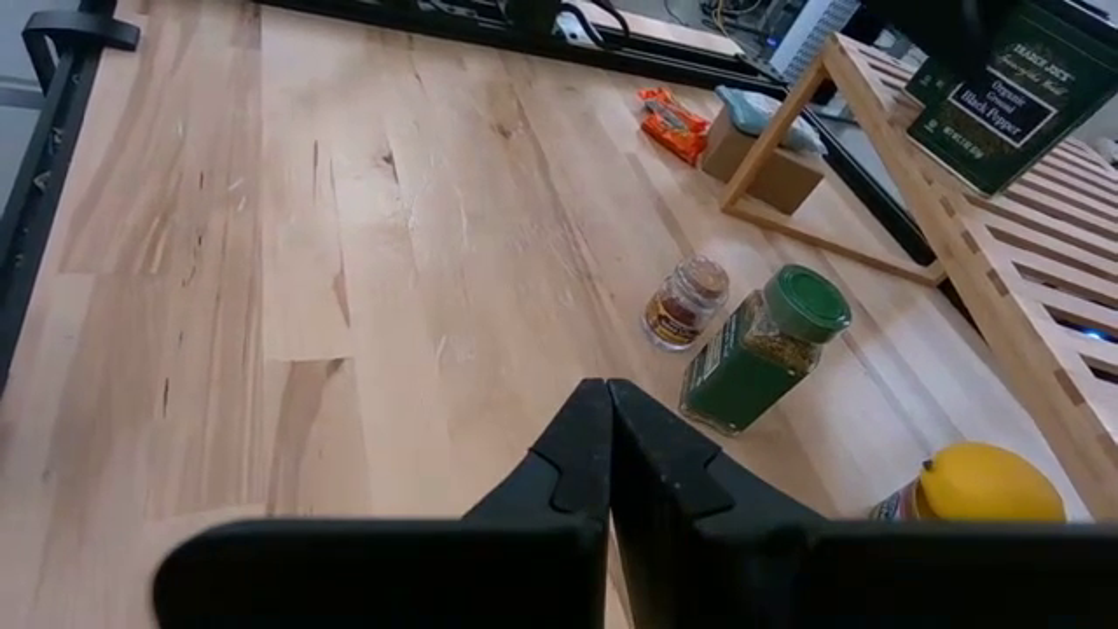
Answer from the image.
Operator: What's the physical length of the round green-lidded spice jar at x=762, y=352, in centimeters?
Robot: 11.0 centimeters
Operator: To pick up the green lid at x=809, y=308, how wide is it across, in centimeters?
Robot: 4.2 centimeters
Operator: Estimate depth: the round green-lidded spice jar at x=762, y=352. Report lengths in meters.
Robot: 0.302 meters
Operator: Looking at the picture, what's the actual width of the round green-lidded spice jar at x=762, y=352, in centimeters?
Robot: 5.0 centimeters
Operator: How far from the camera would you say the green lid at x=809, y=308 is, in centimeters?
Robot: 28.6 centimeters
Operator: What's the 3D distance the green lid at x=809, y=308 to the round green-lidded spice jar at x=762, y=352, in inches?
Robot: 1.3 inches
